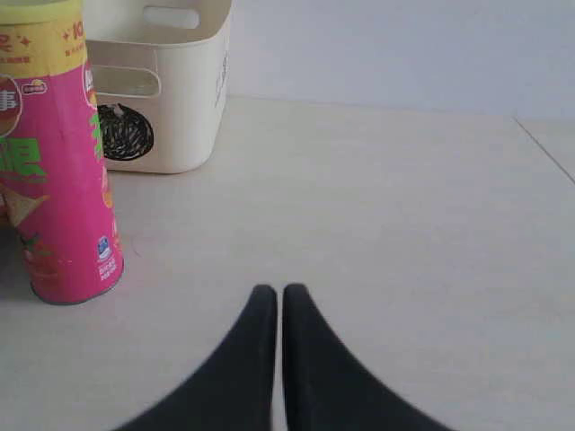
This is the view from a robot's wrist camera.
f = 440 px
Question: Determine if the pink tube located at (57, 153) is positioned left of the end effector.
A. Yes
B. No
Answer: A. Yes

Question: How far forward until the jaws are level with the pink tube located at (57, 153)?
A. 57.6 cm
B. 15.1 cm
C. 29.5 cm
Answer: B. 15.1 cm

